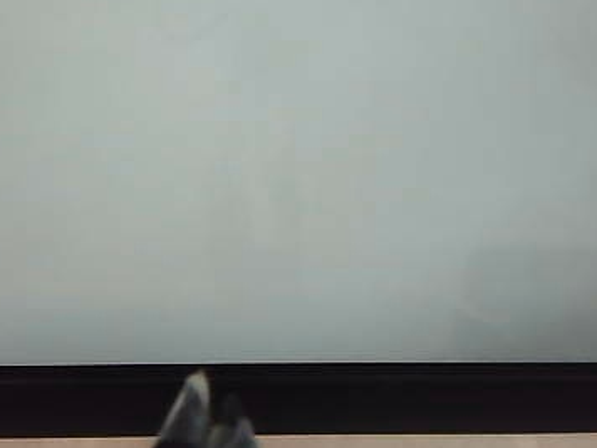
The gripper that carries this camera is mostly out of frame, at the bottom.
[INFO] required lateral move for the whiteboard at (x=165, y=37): left
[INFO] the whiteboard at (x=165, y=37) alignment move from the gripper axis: left by 6.3 cm, down by 9.2 cm
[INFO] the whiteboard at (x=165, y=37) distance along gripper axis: 34.6 cm
